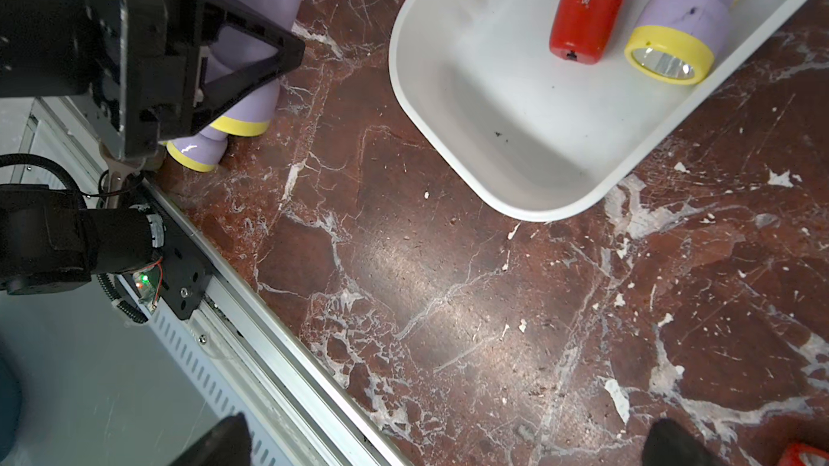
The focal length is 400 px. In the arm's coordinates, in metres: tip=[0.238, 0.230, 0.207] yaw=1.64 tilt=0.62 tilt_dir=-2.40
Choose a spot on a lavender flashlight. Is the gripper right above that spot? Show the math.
Lavender flashlight: pixel (678, 38)
Spot straight below the gripper: (562, 288)
Offset right in the image: about 0.064 m
Offset up in the image: about 0.134 m
Image right, in the arm's axes = (cos(yaw), sin(yaw)) = (cos(1.64), sin(1.64)) = (-0.069, 0.998)
Image up, in the arm's axes = (-sin(yaw), cos(yaw)) = (-0.998, -0.069)
Move = offset right * image right + offset up * image up = 0.064 * (-0.069, 0.998) + 0.134 * (-0.998, -0.069) = (-0.138, 0.055) m
Goal = tip + move = (0.238, 0.230) + (-0.138, 0.055) = (0.100, 0.285) m
Length of the move = sqrt((-0.138)^2 + 0.055^2) = 0.149 m
Lined up (within 0.02 m)? 0.149 >= 0.02, so no
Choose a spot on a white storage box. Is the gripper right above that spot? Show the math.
White storage box: pixel (540, 126)
Spot straight below the gripper: (562, 288)
Offset right in the image: about -0.015 m
Offset up in the image: about 0.105 m
Image right, in the arm's axes = (cos(yaw), sin(yaw)) = (cos(1.64), sin(1.64)) = (-0.069, 0.998)
Image up, in the arm's axes = (-sin(yaw), cos(yaw)) = (-0.998, -0.069)
Move = offset right * image right + offset up * image up = -0.015 * (-0.069, 0.998) + 0.105 * (-0.998, -0.069) = (-0.104, -0.022) m
Goal = tip + move = (0.238, 0.230) + (-0.104, -0.022) = (0.134, 0.208) m
Length of the move = sqrt((-0.104)^2 + (-0.022)^2) = 0.106 m
Lined up (within 0.02 m)? 0.106 >= 0.02, so no
